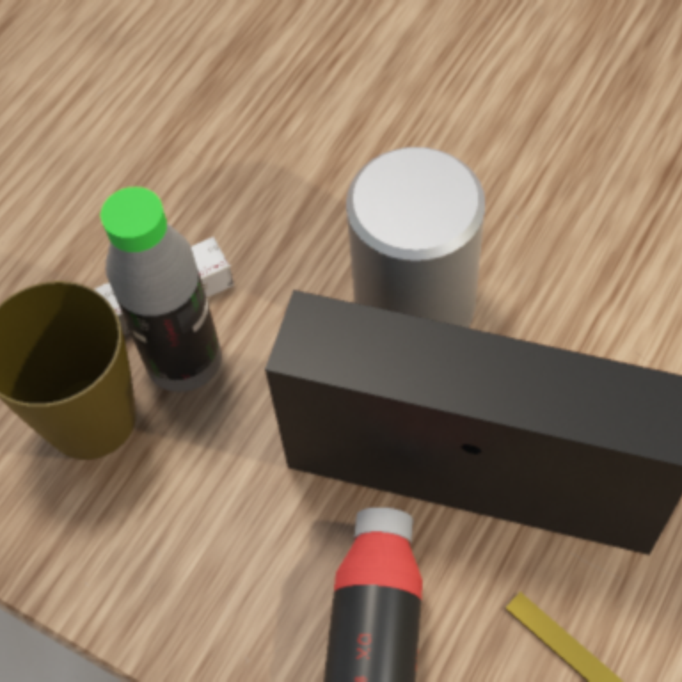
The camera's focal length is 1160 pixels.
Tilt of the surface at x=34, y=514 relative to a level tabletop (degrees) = 0
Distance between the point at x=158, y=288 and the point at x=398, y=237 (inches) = 4.9
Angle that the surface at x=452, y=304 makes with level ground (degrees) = 90
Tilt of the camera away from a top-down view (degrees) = 29
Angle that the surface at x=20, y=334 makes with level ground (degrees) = 84
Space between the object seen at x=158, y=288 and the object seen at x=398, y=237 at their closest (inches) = 3.3
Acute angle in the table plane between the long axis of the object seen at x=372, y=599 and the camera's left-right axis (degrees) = 84
